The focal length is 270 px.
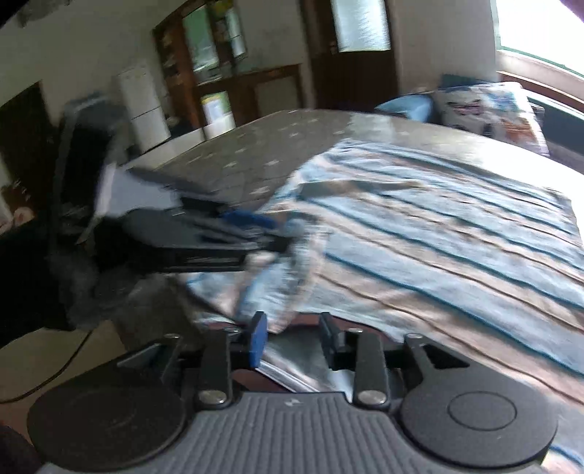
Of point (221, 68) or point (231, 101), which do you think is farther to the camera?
point (231, 101)

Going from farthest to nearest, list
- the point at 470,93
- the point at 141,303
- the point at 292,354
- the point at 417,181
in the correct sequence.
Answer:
the point at 470,93
the point at 417,181
the point at 141,303
the point at 292,354

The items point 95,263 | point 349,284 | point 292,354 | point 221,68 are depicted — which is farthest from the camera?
point 221,68

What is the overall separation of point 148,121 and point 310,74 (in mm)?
2632

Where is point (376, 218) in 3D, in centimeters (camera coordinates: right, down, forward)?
(9.2, -3.7, 28.3)

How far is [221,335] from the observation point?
91mm

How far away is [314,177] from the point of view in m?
0.36

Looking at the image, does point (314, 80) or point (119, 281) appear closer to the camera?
point (119, 281)

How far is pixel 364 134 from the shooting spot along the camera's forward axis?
1.628 ft

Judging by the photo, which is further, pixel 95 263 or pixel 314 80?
pixel 314 80

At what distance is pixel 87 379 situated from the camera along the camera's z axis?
0.163 feet

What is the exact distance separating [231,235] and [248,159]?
34.1 cm

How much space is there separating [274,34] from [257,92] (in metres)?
0.73

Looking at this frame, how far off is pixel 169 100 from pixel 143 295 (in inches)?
189.73

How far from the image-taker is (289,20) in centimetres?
181.1

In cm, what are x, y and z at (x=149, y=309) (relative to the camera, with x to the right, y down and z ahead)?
(-13.8, 5.5, 23.5)

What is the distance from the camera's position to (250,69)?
2287 millimetres

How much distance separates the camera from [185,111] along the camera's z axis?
3.77 m

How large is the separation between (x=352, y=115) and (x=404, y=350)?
68.1cm

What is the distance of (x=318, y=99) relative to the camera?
224.3 cm

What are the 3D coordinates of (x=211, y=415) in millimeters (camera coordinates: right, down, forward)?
(-18, 36, 50)

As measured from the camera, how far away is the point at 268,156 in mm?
472

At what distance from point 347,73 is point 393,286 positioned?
8.026 ft
